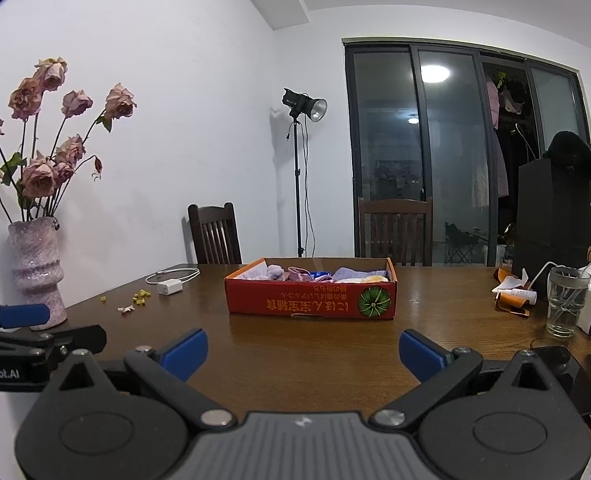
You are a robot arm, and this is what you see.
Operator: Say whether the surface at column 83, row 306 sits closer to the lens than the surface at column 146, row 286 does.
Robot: Yes
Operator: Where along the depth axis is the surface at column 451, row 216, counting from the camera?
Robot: Around 2.10 m
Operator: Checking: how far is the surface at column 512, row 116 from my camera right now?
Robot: Around 2.25 m
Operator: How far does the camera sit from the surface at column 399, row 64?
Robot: Around 2.00 m
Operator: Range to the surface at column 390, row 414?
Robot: Around 0.05 m
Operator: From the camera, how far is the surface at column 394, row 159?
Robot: Around 2.16 m
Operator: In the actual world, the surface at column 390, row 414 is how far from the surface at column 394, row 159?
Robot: Around 2.34 m
